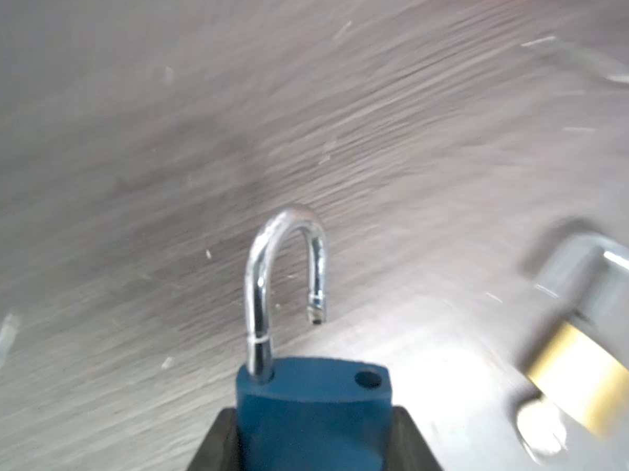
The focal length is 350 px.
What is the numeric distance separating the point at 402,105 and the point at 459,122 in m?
0.024

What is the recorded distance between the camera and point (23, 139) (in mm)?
128

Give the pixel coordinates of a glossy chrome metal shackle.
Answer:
[255,299]

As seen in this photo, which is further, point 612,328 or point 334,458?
point 612,328

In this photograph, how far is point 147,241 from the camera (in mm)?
134

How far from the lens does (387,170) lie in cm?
13.8

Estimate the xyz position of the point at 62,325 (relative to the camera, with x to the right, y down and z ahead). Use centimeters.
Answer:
(-9.7, 3.2, 13.4)

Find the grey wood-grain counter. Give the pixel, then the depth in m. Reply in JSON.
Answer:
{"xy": [12, 176], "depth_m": 0.129}

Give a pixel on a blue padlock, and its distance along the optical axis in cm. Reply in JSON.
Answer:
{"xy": [311, 436], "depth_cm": 8.3}

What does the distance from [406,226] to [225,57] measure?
0.092 meters

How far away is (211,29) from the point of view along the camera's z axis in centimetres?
13.0

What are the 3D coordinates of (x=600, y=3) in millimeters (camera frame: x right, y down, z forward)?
(112, -85, 138)

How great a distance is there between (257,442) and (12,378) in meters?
0.114

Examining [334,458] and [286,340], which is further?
[286,340]

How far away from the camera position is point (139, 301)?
135 mm

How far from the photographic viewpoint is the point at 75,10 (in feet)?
0.414

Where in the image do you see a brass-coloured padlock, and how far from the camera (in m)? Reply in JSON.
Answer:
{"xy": [583, 384], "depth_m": 0.139}

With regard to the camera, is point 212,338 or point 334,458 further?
point 212,338

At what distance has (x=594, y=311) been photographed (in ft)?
0.484

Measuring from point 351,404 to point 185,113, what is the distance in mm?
110

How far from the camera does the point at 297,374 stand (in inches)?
3.47
